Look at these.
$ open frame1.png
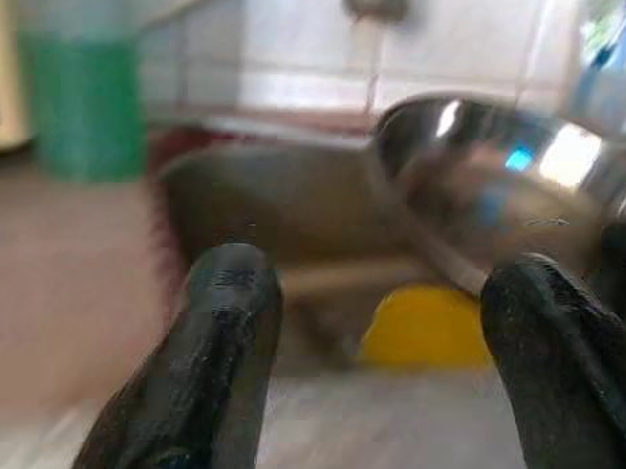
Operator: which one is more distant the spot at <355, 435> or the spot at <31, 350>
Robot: the spot at <31, 350>
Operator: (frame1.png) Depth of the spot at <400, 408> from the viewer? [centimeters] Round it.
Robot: 16 cm
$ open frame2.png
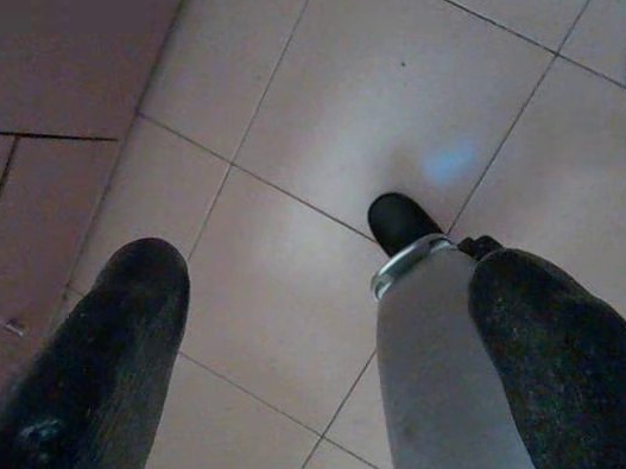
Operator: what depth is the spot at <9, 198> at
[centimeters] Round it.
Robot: 47 cm
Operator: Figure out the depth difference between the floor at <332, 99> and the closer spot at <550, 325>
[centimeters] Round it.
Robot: 54 cm
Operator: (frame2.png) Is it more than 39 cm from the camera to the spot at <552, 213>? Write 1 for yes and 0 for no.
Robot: 1
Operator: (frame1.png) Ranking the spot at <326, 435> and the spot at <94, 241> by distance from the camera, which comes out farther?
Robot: the spot at <94, 241>
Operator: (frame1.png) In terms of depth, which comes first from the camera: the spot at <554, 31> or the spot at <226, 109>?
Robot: the spot at <226, 109>
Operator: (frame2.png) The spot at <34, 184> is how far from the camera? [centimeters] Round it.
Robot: 49 cm
